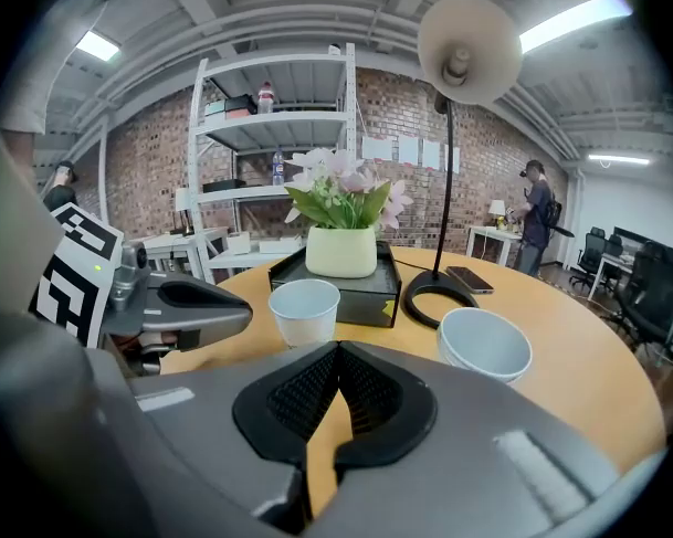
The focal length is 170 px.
(1) Are the camera and the point at (x=210, y=365) separated by more than 30 cm?
Solution: no
(2) How far from the camera would you say the point at (x=431, y=285) is? (Unit: cm) No need to be exact. Use a full sentence.
Solution: The estimated depth of the point at (x=431, y=285) from the camera is 32 cm.
(3) Give the depth of the point at (x=378, y=223) relative to the camera. (Unit: cm) No need to be exact. Use a full sentence.
Solution: The point at (x=378, y=223) lies at roughly 30 cm from the camera.
(4) What's the distance from my viewpoint to the point at (x=285, y=344)? (Unit: cm) No need to be exact. Use a full sentence.
Solution: Relative to the camera, the point at (x=285, y=344) sits at a depth of 21 cm.
(5) Which sits further from the lens, the point at (x=372, y=230) or the point at (x=241, y=176)? Use a full sentence.
Solution: Between the point at (x=241, y=176) and the point at (x=372, y=230), the one lying at greater depth is the point at (x=241, y=176).
(6) Say the depth of the point at (x=219, y=277). (Unit: cm) No need to be exact. Use a full sentence.
Solution: The point at (x=219, y=277) appears at a camera distance of 158 cm.
